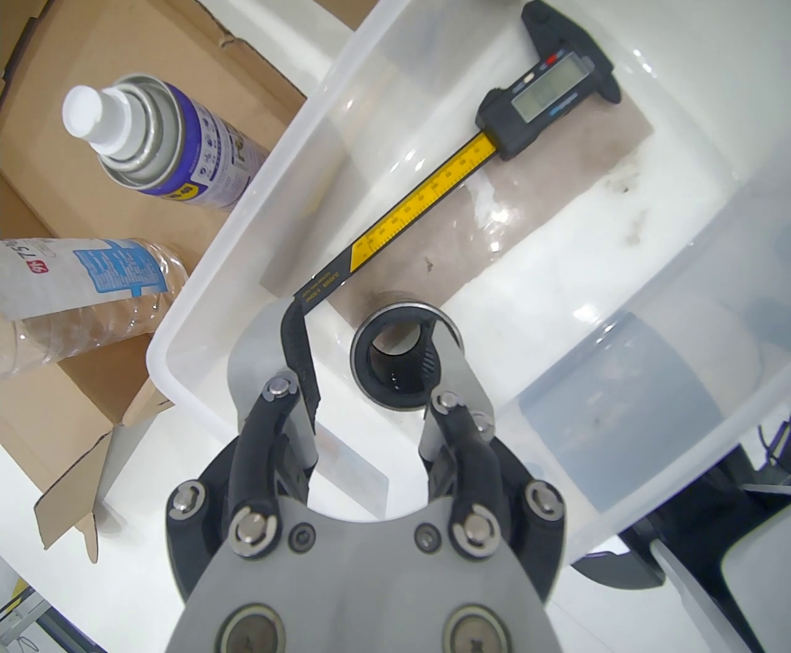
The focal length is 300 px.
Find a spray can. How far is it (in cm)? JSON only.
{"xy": [160, 143], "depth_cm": 10.3}
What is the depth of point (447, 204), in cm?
18.2
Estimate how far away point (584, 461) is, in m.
0.141
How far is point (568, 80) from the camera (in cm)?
14.5
